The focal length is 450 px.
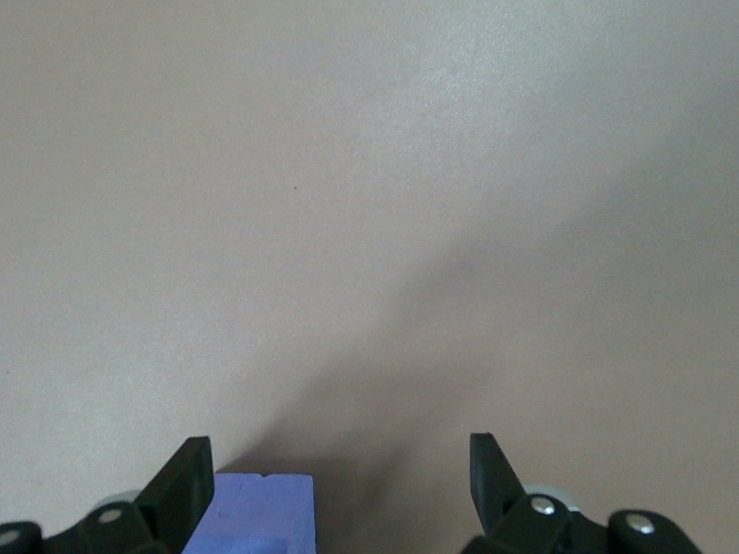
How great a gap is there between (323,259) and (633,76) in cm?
19.4

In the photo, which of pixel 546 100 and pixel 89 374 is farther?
pixel 89 374

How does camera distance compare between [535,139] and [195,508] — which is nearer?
[195,508]

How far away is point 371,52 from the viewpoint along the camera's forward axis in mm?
242

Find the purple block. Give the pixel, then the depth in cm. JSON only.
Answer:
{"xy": [260, 514], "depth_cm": 22.4}

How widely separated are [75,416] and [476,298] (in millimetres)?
248

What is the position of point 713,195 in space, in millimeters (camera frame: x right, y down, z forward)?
(185, -45, 240)

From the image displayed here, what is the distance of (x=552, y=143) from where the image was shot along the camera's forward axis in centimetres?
24.2

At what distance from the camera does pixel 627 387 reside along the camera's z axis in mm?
251

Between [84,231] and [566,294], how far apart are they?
27.8 cm

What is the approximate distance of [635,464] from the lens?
9.99 inches

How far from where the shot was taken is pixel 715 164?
239 mm

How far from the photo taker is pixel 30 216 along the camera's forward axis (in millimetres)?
258

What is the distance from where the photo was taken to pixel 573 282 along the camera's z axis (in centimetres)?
24.7

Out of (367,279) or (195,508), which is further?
(367,279)

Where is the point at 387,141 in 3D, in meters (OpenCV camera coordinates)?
(0.008, -0.076, 0.246)

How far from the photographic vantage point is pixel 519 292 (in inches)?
9.81

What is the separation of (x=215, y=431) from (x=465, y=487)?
0.151 m
